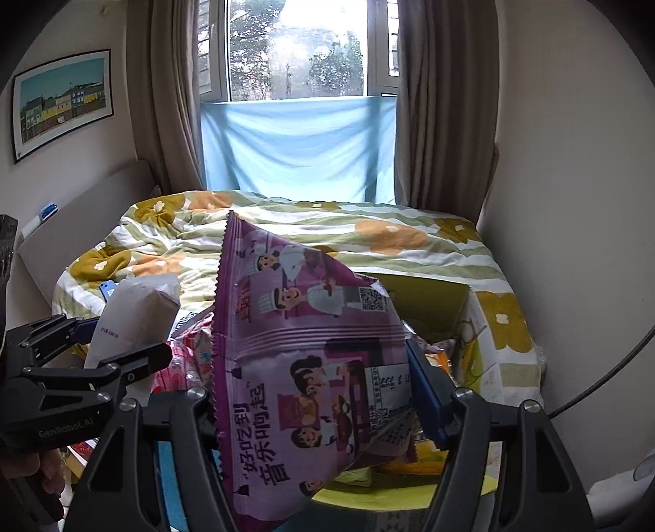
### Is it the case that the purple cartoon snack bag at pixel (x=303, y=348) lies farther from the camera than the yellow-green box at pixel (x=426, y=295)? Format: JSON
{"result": false}

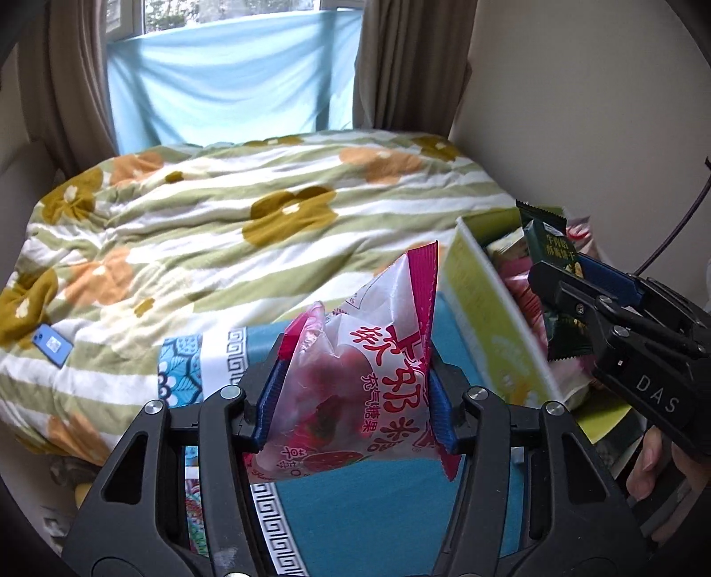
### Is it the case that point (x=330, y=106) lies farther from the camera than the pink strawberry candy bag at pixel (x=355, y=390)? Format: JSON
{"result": true}

